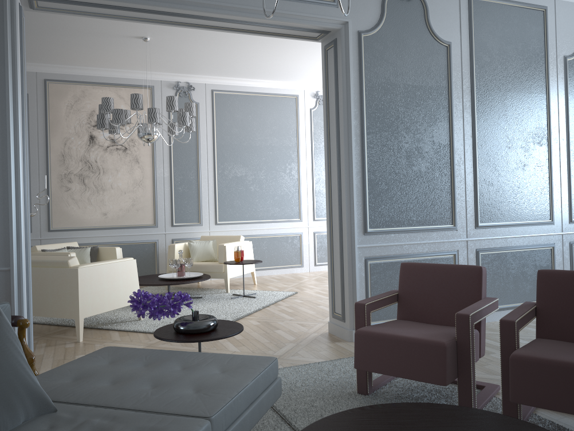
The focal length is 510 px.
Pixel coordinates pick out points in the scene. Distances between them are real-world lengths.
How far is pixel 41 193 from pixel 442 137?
4705 millimetres

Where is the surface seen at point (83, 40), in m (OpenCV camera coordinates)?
(-2.11, -1.82, 5.25)

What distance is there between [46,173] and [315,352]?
4384 mm

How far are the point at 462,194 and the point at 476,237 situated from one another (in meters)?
0.37

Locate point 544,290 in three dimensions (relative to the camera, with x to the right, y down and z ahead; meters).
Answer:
(1.18, 0.34, 2.33)

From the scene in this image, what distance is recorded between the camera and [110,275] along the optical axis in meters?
4.12

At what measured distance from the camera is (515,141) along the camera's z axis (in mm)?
4125

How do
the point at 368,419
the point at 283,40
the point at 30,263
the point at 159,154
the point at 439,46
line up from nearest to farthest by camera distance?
the point at 368,419
the point at 30,263
the point at 439,46
the point at 283,40
the point at 159,154

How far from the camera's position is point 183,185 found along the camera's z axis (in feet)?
22.1

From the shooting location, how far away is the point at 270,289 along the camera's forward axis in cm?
598

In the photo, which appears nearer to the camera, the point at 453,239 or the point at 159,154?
the point at 453,239

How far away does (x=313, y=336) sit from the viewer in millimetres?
3749

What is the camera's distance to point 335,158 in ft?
12.0

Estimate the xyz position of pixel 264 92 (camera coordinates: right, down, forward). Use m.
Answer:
(-0.32, -1.74, 7.16)

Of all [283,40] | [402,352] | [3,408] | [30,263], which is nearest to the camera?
[3,408]

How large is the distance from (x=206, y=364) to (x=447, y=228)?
2.50 metres

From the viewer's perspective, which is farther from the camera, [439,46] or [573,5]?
[573,5]

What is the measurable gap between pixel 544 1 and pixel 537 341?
3303 millimetres

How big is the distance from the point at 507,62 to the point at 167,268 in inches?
165

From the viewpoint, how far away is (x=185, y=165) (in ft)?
22.1

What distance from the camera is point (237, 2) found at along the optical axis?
3.23 metres

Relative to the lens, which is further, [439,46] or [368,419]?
[439,46]

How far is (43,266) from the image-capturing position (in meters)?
3.96
